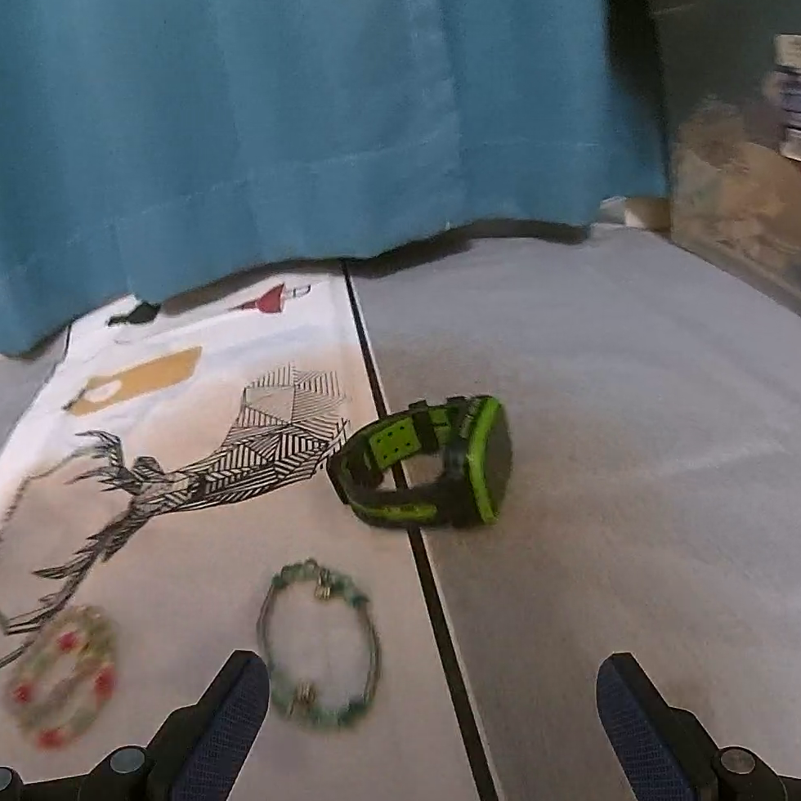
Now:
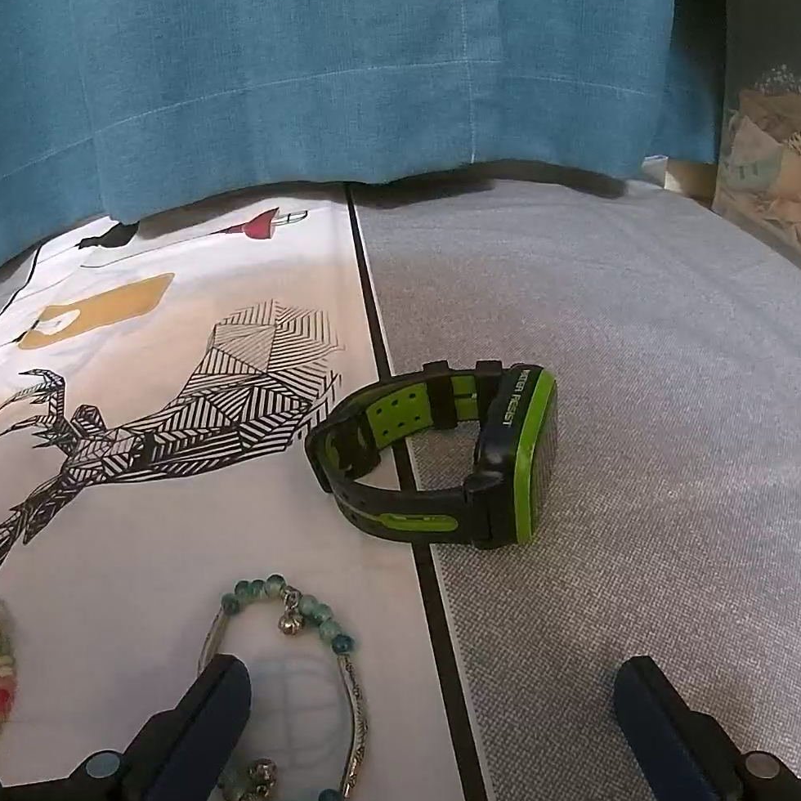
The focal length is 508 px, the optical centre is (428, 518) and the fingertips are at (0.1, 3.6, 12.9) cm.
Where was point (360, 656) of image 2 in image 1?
[374, 608]
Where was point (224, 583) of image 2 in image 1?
[272, 569]
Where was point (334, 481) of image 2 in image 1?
[349, 492]
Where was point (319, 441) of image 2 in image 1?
[336, 465]
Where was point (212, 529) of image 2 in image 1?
[260, 535]
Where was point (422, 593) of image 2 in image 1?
[416, 562]
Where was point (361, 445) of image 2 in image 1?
[367, 466]
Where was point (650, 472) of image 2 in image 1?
[594, 463]
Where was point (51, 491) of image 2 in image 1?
[124, 522]
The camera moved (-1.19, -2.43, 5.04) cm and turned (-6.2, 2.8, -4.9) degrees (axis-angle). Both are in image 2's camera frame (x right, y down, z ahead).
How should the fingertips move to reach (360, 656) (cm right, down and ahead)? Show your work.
In image 1: (374, 608)
Lens distortion: small
With the camera's turn undone = (374, 608) rotated by (6.2, -2.8, 4.9) degrees = (344, 547)
Disparity in y = 547 - 656 = -109 px
Pixels from centre = 547 - 518 = 29 px
Depth = (focal length × move down - pixels from centre × move ahead) / disparity = (508 × (-2.43) - 29 × 5.04) / (-109) = (-1234.44 - 146.16) / (-109) = -1380.6 / (-109) = 12.7 cm
Right of the camera ≈ -1.8 cm
Down from the camera ≈ 3.6 cm
Offset = (right, down, depth) - fingertips = (-1.8, 3.6, 12.7) - (0.1, 3.6, 12.9) = (-1.9, 0.0, -0.2) cm
Between the fingers? yes
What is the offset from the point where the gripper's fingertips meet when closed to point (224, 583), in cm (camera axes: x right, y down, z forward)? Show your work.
In image 1: (272, 569)
Lens distortion: small
With the camera's turn undone = (272, 569) rotated by (6.2, -2.8, 4.9) degrees = (244, 500)
Disparity in y = 500 - 583 = -83 px
Pixels from centre = 500 - 518 = -18 px
Depth = (focal length × move down - pixels from centre × move ahead) / disparity = (508 × (-2.43) - (-18) × 5.04) / (-83) = (-1234.44 - (-90.72)) / (-83) = -1143.72 / (-83) = 13.8 cm
Right of the camera ≈ -5.9 cm
Down from the camera ≈ 1.9 cm
Offset = (right, down, depth) - fingertips = (-5.9, 1.9, 13.8) - (0.1, 3.6, 12.9) = (-6.0, -1.7, 0.9) cm
Between the fingers? no
